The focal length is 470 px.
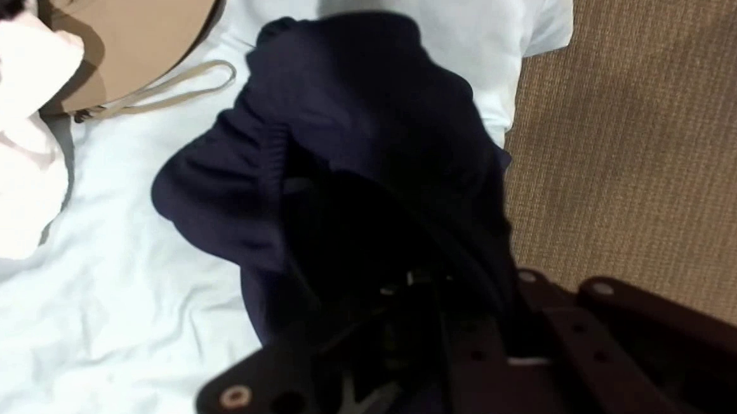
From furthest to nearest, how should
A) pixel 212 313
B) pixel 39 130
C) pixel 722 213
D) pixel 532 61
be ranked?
1. pixel 722 213
2. pixel 532 61
3. pixel 212 313
4. pixel 39 130

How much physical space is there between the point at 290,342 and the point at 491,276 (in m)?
0.053

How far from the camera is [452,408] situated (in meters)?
0.073

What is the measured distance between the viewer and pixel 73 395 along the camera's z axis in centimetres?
49.3

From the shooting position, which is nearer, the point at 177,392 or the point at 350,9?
the point at 350,9

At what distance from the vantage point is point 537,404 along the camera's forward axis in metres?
0.083

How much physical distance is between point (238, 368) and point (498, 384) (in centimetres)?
5.0

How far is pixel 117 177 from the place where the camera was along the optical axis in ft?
1.461

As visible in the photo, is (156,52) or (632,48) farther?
(632,48)

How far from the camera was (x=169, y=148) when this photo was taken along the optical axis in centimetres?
44.4

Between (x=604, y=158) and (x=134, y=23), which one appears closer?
(x=134, y=23)

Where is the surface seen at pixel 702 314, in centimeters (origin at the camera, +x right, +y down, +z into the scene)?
(7.7, 2.5, 10.5)

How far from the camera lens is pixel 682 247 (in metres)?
1.464

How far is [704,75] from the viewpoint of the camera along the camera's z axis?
4.380 feet

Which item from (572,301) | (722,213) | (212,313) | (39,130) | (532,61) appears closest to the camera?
(572,301)

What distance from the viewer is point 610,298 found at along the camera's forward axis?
0.115 meters

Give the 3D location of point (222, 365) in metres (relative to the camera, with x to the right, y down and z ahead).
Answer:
(-0.156, 0.171, 0.502)

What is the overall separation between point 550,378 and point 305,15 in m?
0.408

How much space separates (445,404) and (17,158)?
42.9cm

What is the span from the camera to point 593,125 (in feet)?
4.412

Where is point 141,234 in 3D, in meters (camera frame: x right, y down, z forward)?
(-0.220, 0.027, 0.460)

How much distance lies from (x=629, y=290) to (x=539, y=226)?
1372 mm

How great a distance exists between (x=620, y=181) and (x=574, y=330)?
1488 millimetres
